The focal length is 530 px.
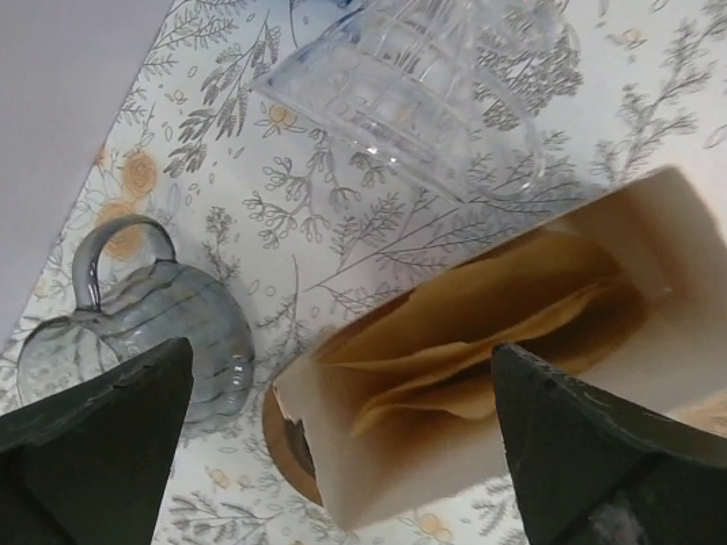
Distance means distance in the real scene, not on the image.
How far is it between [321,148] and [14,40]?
0.510ft

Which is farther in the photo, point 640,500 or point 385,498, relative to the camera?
point 385,498

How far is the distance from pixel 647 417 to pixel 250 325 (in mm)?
260

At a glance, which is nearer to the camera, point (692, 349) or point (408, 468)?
point (692, 349)

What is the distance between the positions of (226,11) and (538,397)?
0.280 meters

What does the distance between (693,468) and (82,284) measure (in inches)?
9.99

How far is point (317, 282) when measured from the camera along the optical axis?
0.304 meters

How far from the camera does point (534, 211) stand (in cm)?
26.3

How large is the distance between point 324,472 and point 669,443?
120mm

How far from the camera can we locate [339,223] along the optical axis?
0.296m

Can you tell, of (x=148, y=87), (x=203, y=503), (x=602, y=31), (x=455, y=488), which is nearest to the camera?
(x=455, y=488)

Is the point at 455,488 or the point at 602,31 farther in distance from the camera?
the point at 602,31

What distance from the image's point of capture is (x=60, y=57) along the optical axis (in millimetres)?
273

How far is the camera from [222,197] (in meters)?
0.316

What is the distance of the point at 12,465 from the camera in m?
0.068

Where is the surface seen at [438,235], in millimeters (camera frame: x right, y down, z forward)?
(39, -19, 279)

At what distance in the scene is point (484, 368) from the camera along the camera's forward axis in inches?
7.28

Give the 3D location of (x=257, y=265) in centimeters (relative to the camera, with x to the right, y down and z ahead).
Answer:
(-6.3, -0.4, 31.5)

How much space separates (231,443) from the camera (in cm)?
33.9

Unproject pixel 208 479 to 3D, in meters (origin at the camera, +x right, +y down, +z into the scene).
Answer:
(-0.104, 0.139, 0.349)

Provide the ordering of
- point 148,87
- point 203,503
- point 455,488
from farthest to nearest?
point 203,503, point 148,87, point 455,488

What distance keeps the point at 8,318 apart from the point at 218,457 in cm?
19.0

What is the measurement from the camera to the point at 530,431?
0.118 metres
